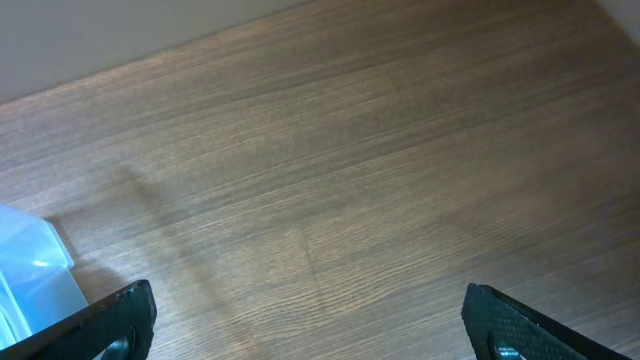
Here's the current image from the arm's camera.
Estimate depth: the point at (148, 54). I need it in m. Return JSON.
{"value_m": 0.432}
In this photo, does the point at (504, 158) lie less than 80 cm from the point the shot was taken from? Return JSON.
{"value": true}
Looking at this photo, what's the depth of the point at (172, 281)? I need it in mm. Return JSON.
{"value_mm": 332}
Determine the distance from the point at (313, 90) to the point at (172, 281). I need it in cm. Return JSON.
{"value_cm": 27.0}
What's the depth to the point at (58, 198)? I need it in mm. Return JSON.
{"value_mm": 367}
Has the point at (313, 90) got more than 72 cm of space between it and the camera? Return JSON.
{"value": false}
